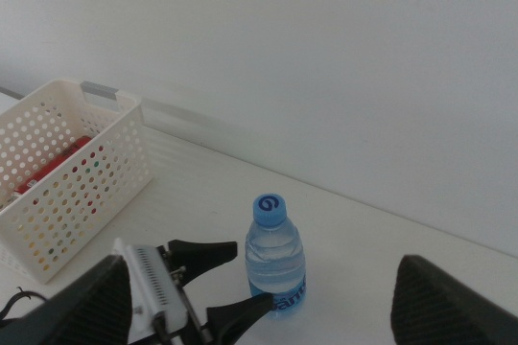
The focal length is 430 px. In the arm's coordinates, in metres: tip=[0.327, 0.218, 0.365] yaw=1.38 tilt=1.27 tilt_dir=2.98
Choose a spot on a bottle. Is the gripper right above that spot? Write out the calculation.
Bottle: at (273, 245)
Where the gripper would land: below the image
Gap right in the image ≈ 0.006 m
Gap up in the image ≈ 0.214 m
Image right, in the arm's axes = (cos(yaw), sin(yaw)) = (cos(1.38), sin(1.38)) = (0.190, 0.982)
Image up, in the arm's axes = (-sin(yaw), cos(yaw)) = (-0.982, 0.190)
Move = gap right * image right + gap up * image up = 0.006 * (0.190, 0.982) + 0.214 * (-0.982, 0.190) = (-0.209, 0.047) m
Goal = tip + move = (0.327, 0.218) + (-0.209, 0.047) = (0.118, 0.265) m
Distance to move = sqrt((-0.209)^2 + 0.047^2) = 0.214 m
Lined up (within 0.02 m)? 0.214 >= 0.02, so no
